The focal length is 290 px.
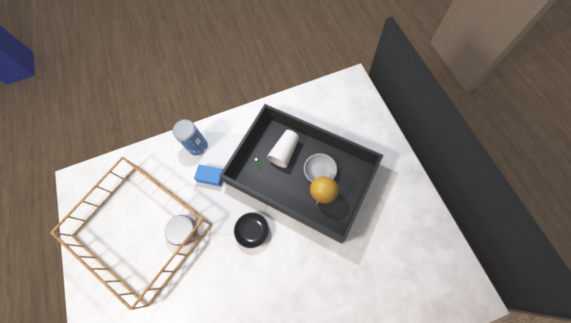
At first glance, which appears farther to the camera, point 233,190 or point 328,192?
point 233,190

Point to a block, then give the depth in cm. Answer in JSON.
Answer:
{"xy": [208, 175], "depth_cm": 85.8}

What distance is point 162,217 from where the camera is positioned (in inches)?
33.78

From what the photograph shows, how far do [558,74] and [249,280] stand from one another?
2171mm

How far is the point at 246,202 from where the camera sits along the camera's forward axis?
857 millimetres

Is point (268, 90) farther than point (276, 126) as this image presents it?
Yes

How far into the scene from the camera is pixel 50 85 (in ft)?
6.45

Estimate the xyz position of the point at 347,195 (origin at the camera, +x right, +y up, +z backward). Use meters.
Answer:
(0.178, -0.098, -0.843)

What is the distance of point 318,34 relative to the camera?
6.502 ft

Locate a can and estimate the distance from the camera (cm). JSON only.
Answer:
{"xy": [190, 137], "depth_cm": 81.2}

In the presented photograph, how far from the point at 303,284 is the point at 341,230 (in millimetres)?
176

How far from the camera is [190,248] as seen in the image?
0.81 metres

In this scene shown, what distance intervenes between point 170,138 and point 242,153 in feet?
0.86

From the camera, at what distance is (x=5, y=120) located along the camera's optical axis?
6.185ft

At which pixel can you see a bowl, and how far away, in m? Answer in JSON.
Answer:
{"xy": [320, 167], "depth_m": 0.875}

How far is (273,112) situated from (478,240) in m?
0.70

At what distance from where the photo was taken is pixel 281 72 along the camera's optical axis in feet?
6.20

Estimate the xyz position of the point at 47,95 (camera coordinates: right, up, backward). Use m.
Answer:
(-1.581, 0.436, -1.936)

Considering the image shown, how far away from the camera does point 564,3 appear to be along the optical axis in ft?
6.40
